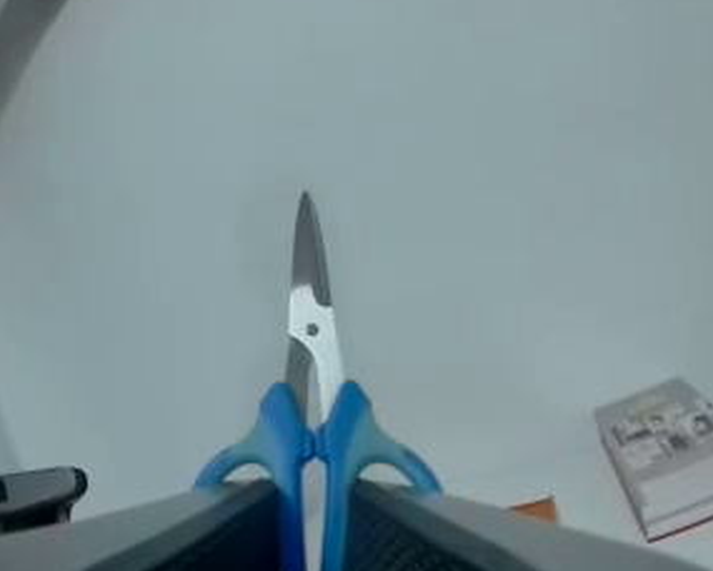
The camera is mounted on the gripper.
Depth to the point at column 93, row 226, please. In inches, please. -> In this image, the depth of the point at column 93, row 226 is roughly 39.0 in.
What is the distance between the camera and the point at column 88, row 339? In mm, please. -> The depth of the point at column 88, row 339 is 922 mm.
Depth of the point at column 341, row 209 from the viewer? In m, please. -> The depth of the point at column 341, row 209 is 0.724 m.
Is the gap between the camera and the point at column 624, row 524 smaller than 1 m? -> Yes.
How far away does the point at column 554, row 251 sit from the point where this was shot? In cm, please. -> From where the picture was taken, the point at column 554, row 251 is about 60.6 cm away.
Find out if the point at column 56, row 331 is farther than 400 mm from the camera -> Yes.
